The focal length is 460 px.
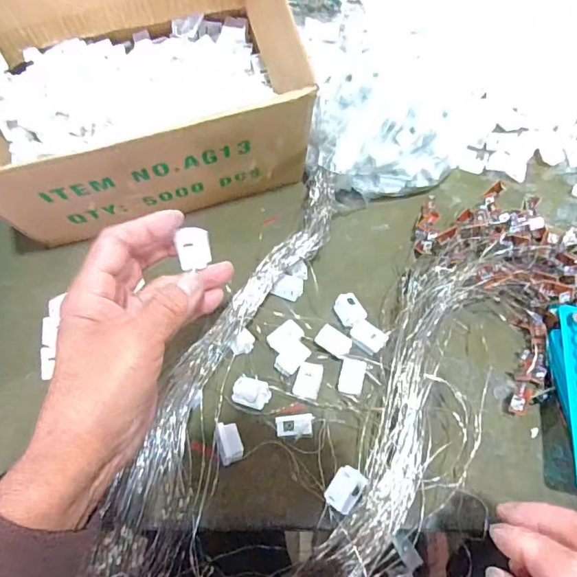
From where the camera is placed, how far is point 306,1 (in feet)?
1.825

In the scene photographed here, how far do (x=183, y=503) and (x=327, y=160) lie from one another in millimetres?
288

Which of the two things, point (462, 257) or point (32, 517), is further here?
point (462, 257)

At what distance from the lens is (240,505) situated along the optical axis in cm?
31.2

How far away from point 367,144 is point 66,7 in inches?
11.96

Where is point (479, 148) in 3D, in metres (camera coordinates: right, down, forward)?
(0.203, -0.149, 0.488)

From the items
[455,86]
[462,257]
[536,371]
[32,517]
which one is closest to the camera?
[32,517]

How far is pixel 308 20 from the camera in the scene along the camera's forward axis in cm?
55.7

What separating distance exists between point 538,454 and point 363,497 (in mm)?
125

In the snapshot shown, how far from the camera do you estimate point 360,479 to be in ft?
0.989

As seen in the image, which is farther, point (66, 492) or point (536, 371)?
point (536, 371)

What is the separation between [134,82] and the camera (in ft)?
1.526

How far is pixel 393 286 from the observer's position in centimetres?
39.9

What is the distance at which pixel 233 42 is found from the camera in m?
0.482

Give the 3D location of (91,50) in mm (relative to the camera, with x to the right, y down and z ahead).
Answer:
(-198, -239, 461)

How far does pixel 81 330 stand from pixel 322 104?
29.7 cm

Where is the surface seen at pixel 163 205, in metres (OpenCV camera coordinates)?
(-0.117, -0.078, 0.430)

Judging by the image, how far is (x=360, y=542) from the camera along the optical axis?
29.3 cm

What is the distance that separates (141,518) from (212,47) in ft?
1.450

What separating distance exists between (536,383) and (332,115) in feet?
0.914

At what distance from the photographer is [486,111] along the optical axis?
0.512 meters

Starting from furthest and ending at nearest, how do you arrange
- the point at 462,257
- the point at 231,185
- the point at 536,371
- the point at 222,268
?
the point at 231,185
the point at 462,257
the point at 536,371
the point at 222,268

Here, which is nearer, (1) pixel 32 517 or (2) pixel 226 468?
(1) pixel 32 517
